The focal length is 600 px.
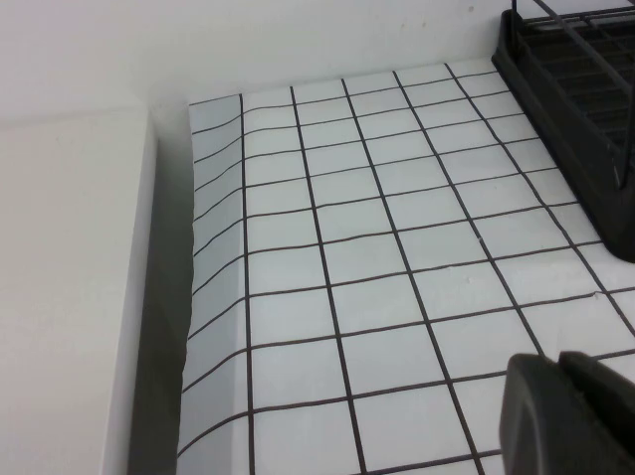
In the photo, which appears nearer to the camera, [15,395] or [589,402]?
[589,402]

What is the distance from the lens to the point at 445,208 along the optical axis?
0.419 m

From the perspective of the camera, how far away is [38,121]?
0.570 metres

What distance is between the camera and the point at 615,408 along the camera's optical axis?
0.091 metres

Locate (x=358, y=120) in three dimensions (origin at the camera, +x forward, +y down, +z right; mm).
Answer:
(522, -101, 36)

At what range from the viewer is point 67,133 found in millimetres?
557

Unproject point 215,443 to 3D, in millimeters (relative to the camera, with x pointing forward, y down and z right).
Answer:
(302, 103, -51)

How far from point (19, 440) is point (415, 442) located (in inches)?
7.86

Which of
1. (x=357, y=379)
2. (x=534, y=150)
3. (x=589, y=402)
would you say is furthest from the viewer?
(x=534, y=150)

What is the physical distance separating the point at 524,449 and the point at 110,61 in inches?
20.78

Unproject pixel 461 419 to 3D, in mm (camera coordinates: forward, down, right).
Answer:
(299, 90, 71)

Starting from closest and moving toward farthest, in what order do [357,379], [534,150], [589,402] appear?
1. [589,402]
2. [357,379]
3. [534,150]

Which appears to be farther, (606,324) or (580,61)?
(580,61)

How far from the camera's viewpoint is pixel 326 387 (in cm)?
31.9

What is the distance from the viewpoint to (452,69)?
1.894ft

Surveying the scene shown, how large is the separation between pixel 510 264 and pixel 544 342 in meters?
0.060

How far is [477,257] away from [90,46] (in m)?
0.378

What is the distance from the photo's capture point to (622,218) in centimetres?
35.5

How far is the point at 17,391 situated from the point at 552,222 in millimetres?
337

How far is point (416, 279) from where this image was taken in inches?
14.57

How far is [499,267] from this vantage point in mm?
371

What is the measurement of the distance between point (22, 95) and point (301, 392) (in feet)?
1.329
